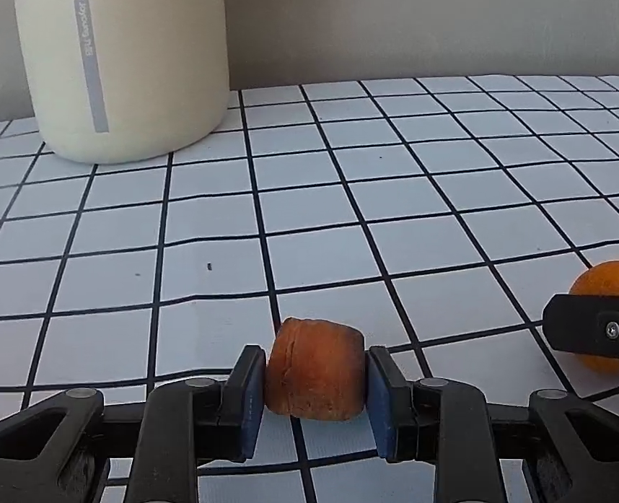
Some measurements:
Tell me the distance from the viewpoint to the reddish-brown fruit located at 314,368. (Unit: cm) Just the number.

13.7

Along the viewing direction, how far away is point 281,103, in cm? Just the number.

37.5

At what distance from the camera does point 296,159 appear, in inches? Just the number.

12.0

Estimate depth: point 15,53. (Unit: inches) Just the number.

14.8

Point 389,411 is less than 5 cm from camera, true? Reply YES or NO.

NO

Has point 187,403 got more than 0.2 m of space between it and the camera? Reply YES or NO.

NO

